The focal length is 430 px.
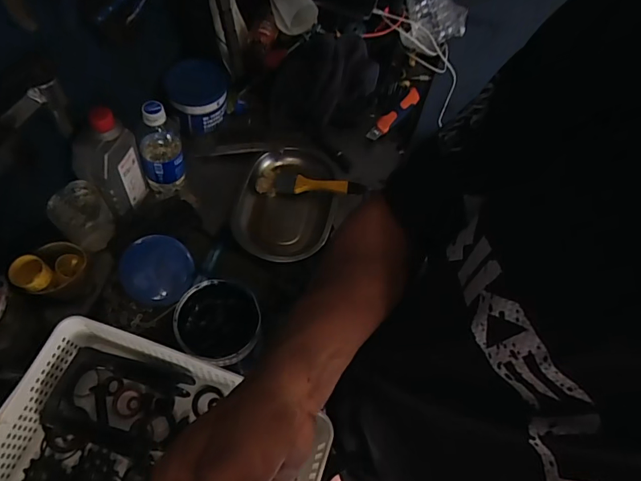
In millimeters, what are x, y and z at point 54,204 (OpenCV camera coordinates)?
(-355, -48, 542)

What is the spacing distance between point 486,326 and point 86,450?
0.456m

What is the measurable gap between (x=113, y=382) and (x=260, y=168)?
39.7cm

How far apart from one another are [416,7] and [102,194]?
0.786 metres

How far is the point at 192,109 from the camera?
27.04 inches

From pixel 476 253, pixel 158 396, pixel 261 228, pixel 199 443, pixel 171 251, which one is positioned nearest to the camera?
pixel 199 443

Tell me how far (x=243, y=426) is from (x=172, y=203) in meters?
0.490

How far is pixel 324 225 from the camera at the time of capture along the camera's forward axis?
697 mm

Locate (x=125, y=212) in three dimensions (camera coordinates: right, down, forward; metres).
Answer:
(-0.291, -0.042, 0.614)

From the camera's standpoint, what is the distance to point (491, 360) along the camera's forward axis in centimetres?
27.4

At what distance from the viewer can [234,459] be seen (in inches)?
8.84

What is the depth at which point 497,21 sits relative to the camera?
1.097 meters

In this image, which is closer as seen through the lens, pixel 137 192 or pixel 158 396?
pixel 158 396

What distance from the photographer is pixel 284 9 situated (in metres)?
0.809

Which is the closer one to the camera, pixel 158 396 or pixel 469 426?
pixel 469 426

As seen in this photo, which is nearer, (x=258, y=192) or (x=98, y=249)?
(x=98, y=249)

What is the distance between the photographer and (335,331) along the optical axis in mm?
319

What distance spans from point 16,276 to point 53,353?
109 mm

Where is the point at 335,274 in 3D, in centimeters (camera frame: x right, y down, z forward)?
(1.1, 2.8, 36.0)

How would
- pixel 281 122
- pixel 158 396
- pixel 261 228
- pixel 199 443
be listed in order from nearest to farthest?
pixel 199 443
pixel 158 396
pixel 261 228
pixel 281 122

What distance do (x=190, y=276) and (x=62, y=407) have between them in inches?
8.91

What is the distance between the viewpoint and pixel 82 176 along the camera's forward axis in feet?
1.807

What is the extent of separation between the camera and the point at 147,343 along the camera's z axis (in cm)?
47.1
